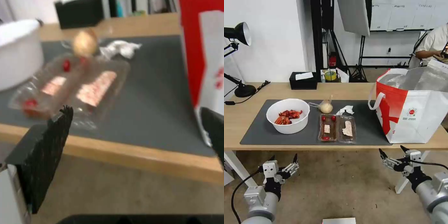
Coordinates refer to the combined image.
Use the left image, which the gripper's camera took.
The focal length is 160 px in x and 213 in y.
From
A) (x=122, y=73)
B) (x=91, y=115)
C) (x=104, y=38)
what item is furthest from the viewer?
(x=104, y=38)

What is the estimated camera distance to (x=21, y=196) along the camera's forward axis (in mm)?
74

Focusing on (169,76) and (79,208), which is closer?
(169,76)

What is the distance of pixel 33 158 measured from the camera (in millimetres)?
80

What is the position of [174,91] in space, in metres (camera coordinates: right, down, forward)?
(0.127, -0.031, 0.309)

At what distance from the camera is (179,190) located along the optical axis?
949 millimetres

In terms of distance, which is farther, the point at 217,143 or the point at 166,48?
the point at 166,48

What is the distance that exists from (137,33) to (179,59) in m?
0.234

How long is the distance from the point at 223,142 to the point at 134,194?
0.981 metres

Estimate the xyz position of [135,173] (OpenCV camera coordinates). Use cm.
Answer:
(16.4, 32.3, 107.9)

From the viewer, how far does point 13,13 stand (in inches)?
43.81

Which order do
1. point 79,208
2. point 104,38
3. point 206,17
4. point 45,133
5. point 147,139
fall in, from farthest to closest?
point 79,208, point 104,38, point 147,139, point 206,17, point 45,133

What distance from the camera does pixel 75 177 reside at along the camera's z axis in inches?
45.53

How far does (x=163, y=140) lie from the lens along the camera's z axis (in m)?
0.236

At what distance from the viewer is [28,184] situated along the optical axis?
0.077m

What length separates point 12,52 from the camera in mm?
415

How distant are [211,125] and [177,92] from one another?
21.0 cm

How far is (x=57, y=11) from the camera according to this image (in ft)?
2.643

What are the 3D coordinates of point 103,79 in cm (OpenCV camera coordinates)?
(-1.9, -5.9, 37.6)

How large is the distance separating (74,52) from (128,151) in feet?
1.176

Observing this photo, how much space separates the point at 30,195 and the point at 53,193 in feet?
3.875

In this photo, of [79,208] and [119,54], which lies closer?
[119,54]

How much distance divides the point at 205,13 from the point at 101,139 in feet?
0.652
